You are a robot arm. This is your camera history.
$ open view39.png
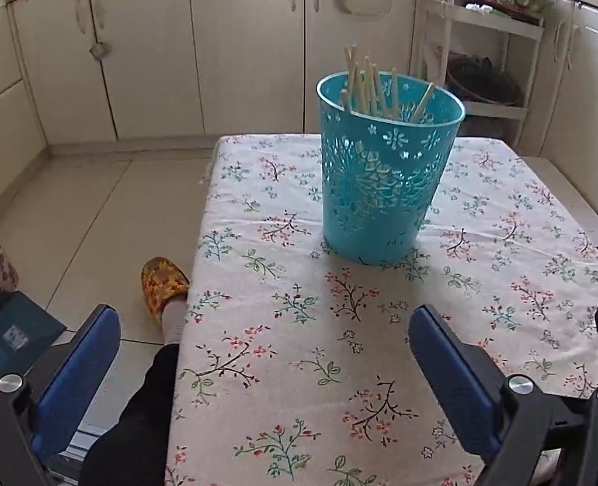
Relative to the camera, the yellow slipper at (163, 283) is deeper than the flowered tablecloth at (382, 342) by 0.50 metres.
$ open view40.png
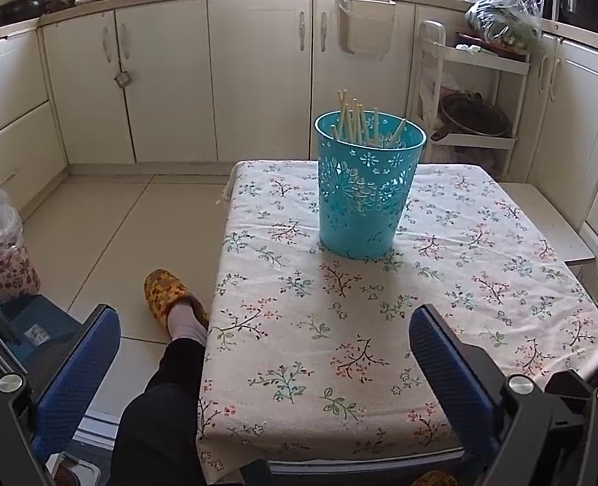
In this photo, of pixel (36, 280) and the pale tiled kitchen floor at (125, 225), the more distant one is the pale tiled kitchen floor at (125, 225).
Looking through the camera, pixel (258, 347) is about 0.34 metres away.
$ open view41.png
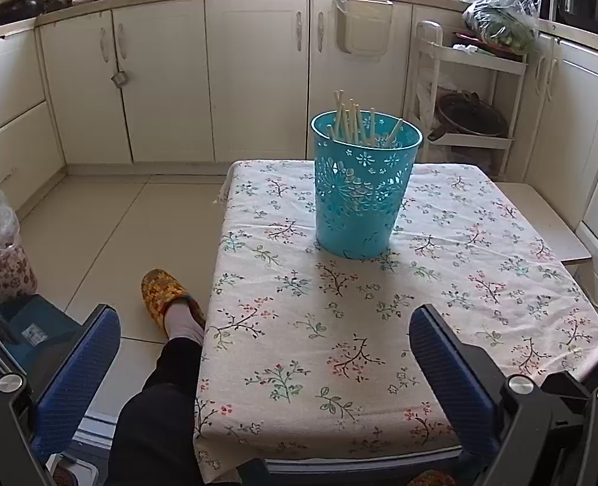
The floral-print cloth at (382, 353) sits 0.34 metres from the camera.
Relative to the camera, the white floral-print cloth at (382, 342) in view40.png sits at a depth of 0.36 metres.
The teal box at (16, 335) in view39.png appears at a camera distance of 0.67 metres.
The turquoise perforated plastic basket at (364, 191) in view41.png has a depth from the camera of 0.39 metres.
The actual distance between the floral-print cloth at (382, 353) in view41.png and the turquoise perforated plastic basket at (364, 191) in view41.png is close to 0.17 metres.
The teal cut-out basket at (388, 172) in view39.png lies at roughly 0.27 metres from the camera.
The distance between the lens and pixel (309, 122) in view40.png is 1.31 metres.
